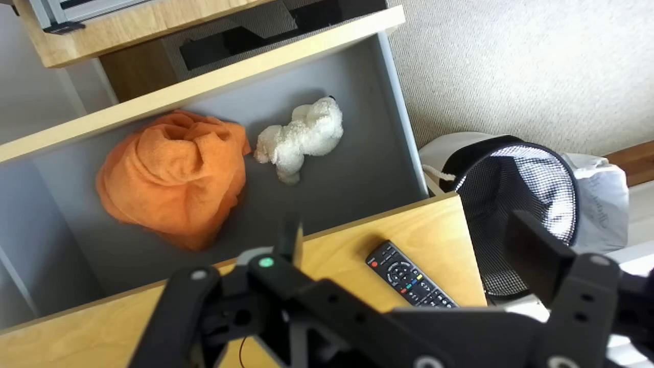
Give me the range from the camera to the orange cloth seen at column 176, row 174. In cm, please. 63.9 centimetres
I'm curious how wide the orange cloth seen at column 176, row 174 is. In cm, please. 26.5 centimetres
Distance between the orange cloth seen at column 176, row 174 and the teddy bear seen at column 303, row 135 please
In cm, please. 22.8 centimetres
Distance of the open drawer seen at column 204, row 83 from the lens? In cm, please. 56.0 centimetres
